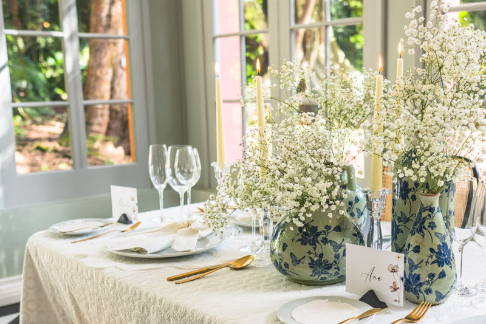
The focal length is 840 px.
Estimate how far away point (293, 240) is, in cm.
164.8
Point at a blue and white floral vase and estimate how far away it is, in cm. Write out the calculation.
Location: (429, 255)
Edge pixels: (429, 193), (431, 303)
Size in the image = √((431 − 429)² + (303 − 193)²) = 110 px
True size ≈ 19.8 cm
Depth = focal length × true size ÷ size in the image = 840 × 19.8 ÷ 110 = 151.2 cm
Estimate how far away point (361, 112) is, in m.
1.741
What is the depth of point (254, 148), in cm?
166.4
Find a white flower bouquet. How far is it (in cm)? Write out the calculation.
Location: (297, 146)
Edge pixels: (219, 228), (358, 73)
Size in the image = √((358 − 219)² + (228 − 73)²) = 208 px
True size ≈ 41.3 cm
Depth = focal length × true size ÷ size in the image = 840 × 41.3 ÷ 208 = 166.8 cm
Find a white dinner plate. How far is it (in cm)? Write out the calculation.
Location: (169, 251)
Edge pixels: (107, 250), (224, 239)
Size in the image = √((224 − 107)² + (250 − 239)²) = 118 px
True size ≈ 27.4 cm
Depth = focal length × true size ÷ size in the image = 840 × 27.4 ÷ 118 = 195.1 cm
